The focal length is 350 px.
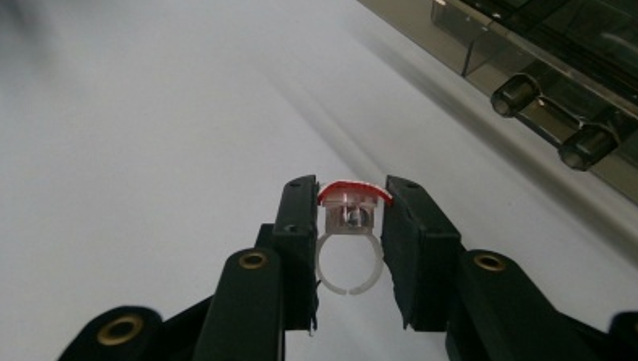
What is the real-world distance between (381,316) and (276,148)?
4.27 inches

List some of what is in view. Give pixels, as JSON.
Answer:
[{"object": "clear ring", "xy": [347, 254]}]

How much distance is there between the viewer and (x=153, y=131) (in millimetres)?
226

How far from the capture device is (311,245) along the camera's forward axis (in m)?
0.073

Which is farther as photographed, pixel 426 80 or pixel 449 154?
pixel 426 80

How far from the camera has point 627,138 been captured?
93mm

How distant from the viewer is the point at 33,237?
20.0 cm

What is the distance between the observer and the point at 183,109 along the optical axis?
0.231 metres

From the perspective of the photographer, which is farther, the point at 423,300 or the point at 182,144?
the point at 182,144

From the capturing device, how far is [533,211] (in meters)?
0.172

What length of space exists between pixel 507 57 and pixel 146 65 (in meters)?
0.241

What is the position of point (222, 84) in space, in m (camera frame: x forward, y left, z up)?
(0.238, 0.065, 0.065)

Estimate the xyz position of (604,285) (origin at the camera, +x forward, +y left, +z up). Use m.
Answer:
(0.153, -0.124, -0.046)

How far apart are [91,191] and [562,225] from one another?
10.11 inches

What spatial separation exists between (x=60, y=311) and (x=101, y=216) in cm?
5.2

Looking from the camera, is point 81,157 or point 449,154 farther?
point 81,157

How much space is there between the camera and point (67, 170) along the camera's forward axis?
0.220 meters

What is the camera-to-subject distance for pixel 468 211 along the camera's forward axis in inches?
6.93
